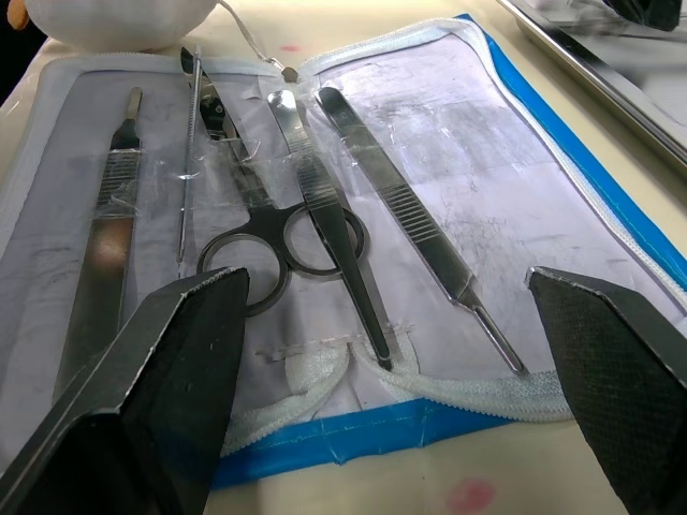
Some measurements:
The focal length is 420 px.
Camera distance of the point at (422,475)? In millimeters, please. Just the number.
86
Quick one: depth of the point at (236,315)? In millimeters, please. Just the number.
90
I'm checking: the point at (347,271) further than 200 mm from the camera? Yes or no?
no
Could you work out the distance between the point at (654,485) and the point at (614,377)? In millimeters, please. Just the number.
16
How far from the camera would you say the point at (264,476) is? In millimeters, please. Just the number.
85
